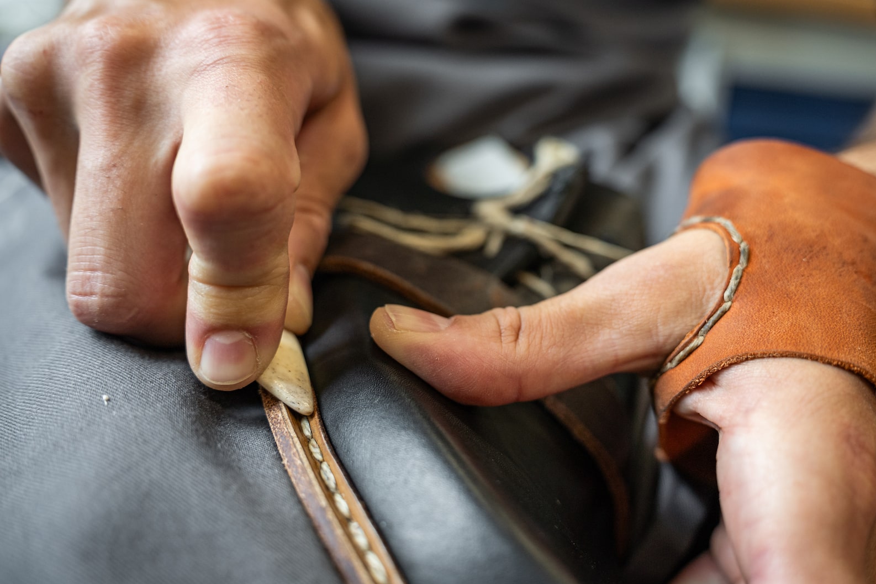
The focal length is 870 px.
Q1. Quick one: depth of the white bone tool seen at x=290, y=375, in centimetres? Leave out the unit.
A1. 24

Q2. between the spot at x=393, y=403 and the spot at x=545, y=420 which is further from camera
A2. spot at x=545, y=420

Q3. How far is the spot at x=792, y=173 from me, looking through this camera, in centimetres? Leave out the unit.
A3. 28

Q4. What depth does the camera see the spot at x=127, y=323 at, in centimetres? Leave out the unit.
A4. 25

Q5. Straight-line distance, the spot at x=545, y=420 to the white bone tool seen at x=290, y=375, in centimetres? Leave out the unit.
A5. 8

Q6. What's the straight distance from the spot at x=393, y=403 over to the spot at x=792, y=173, in centimetres? Leave out the unit.
A6. 15

